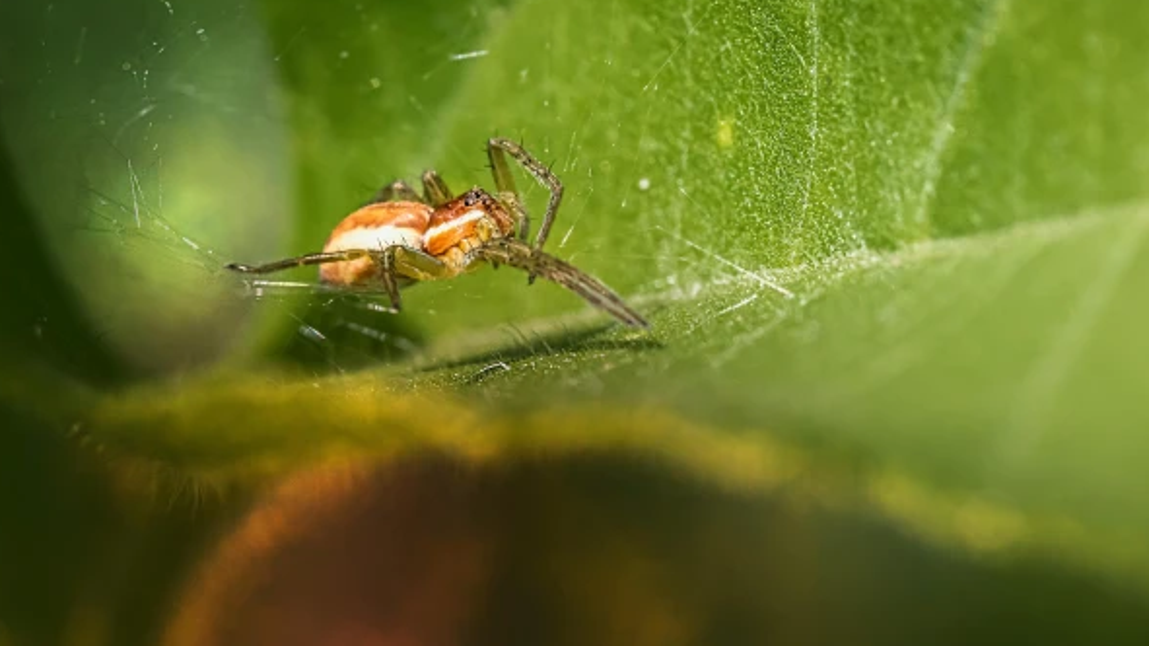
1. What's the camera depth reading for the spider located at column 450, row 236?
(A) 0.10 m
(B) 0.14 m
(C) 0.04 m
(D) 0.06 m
D
